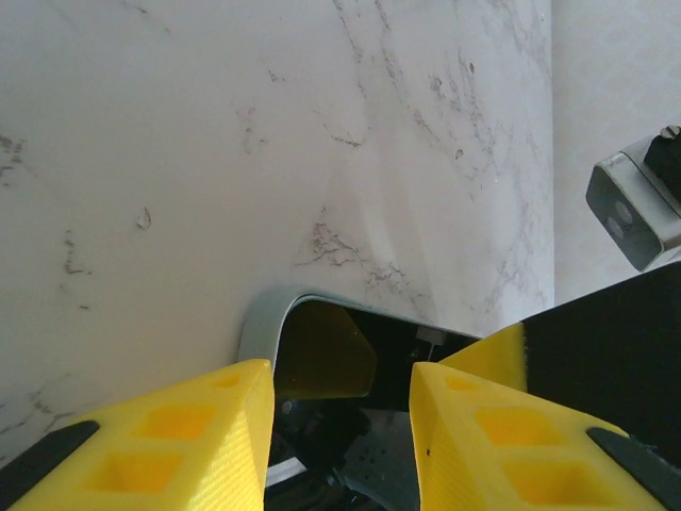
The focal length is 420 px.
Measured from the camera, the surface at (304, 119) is 0.126 m away.
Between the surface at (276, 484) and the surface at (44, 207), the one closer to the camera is the surface at (44, 207).
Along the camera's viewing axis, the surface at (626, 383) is 0.086 m out.
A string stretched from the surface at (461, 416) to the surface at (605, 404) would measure 0.041 m.
